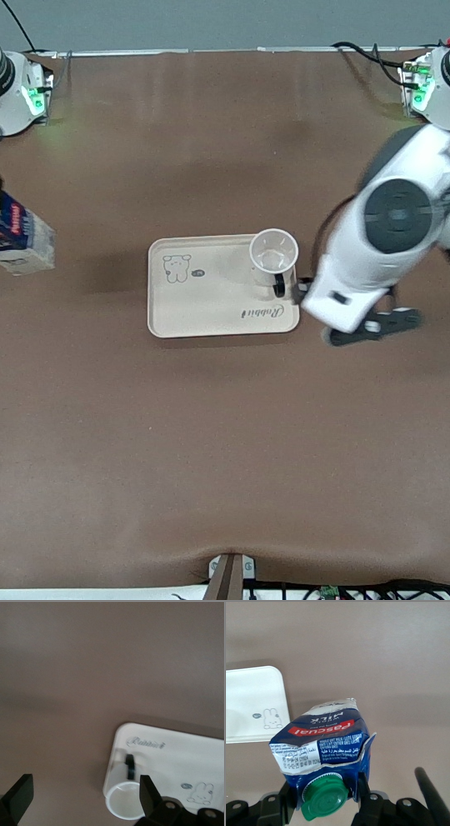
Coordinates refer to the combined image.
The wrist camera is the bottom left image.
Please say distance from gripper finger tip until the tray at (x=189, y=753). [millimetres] Measured at the fingertips, my distance to the tray at (x=189, y=753) is 344 mm.
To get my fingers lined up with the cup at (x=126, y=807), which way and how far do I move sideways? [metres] Lining my fingers up with the cup at (x=126, y=807) takes a sideways move of 0.07 m right.
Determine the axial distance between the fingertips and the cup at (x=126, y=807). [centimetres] The gripper's remaining advance to be level with the cup at (x=126, y=807) is 22 cm.
